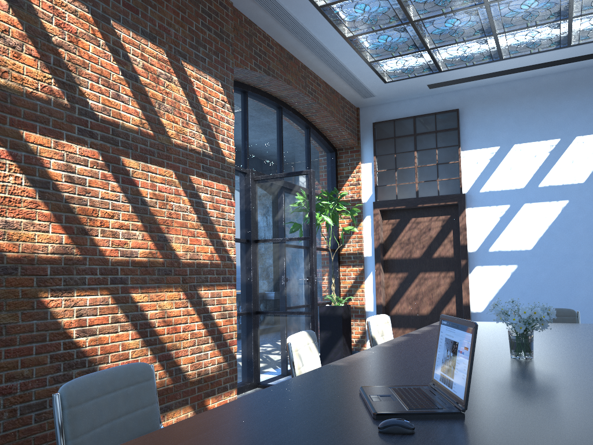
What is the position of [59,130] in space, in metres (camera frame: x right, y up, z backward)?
(-1.50, 0.71, -3.24)

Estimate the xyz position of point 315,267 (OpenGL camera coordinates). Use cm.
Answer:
(21, -27, -569)

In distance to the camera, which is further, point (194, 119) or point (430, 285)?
point (430, 285)

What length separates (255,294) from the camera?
235 inches

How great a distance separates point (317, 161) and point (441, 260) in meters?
2.40

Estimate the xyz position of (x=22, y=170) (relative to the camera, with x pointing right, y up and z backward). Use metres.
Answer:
(-1.60, 0.43, -3.00)

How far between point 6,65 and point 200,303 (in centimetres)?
229

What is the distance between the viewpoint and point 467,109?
758 centimetres

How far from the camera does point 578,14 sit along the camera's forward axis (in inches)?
217

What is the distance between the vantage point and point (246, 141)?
6.06 meters

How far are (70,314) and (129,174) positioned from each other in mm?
1102

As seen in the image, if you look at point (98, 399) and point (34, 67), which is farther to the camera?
point (34, 67)

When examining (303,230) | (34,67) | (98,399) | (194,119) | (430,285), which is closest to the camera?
(98,399)

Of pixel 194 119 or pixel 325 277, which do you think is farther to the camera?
pixel 325 277

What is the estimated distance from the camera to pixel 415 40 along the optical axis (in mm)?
6042

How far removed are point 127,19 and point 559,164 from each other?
5822 millimetres

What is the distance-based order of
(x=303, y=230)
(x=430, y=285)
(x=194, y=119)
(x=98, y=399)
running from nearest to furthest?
1. (x=98, y=399)
2. (x=194, y=119)
3. (x=303, y=230)
4. (x=430, y=285)

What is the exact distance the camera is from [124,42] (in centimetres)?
378

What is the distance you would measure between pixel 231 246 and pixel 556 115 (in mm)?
5023

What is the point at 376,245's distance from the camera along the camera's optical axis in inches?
315

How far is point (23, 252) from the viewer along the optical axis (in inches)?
117

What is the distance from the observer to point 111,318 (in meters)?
3.54

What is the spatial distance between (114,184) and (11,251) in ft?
2.98
